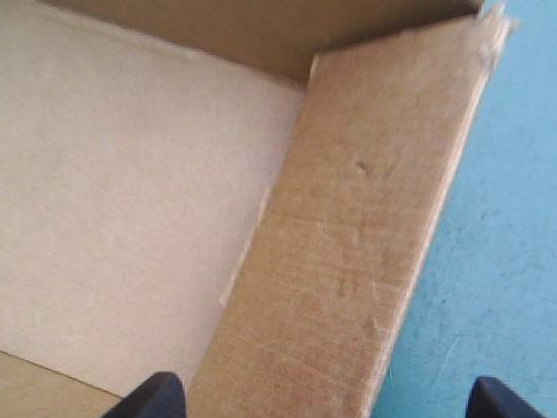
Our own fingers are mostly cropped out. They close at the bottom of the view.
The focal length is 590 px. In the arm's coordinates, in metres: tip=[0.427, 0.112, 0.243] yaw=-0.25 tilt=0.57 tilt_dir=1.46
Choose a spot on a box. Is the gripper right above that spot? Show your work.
Box: at (195, 189)
Spot straight below the gripper: (338, 404)
Gap right in the picture ≈ -0.079 m
Gap up in the picture ≈ 0.103 m
Picture right, in the arm's axes = (cos(yaw), sin(yaw)) = (cos(-0.25), sin(-0.25)) = (0.969, -0.247)
Picture up, in the arm's axes = (-sin(yaw), cos(yaw)) = (0.247, 0.969)
Move = gap right × picture right + gap up × picture up = -0.079 × (0.969, -0.247) + 0.103 × (0.247, 0.969) = (-0.051, 0.119) m
New position = tip + move = (0.427, 0.112) + (-0.051, 0.119) = (0.376, 0.231) m
Distance to move = √((-0.051)² + 0.119²) = 0.129 m
Lined up (within 0.02 m)? 0.129 ≥ 0.02, so no
